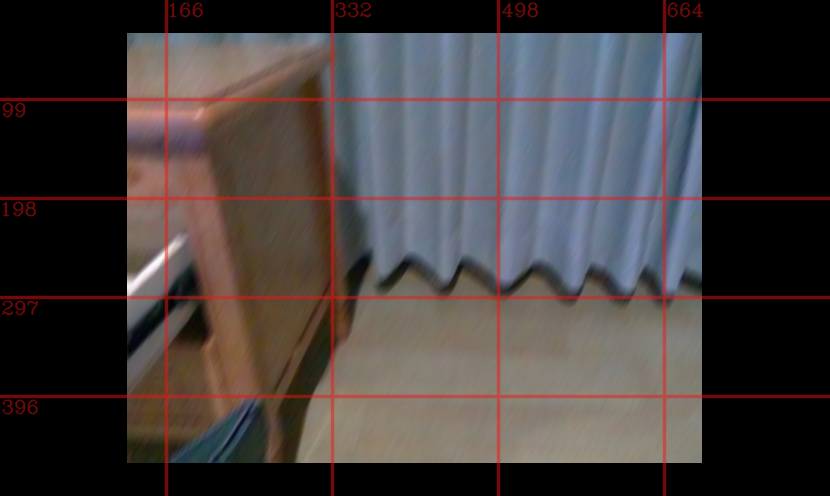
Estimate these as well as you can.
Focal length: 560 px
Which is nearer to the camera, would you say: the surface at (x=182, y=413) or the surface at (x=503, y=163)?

surface at (x=182, y=413)

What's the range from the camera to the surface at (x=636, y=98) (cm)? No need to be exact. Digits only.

95

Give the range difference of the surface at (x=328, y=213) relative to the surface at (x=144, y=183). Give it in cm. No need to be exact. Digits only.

39

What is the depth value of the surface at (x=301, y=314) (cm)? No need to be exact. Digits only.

74

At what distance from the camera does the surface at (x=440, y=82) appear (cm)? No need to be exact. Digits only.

97

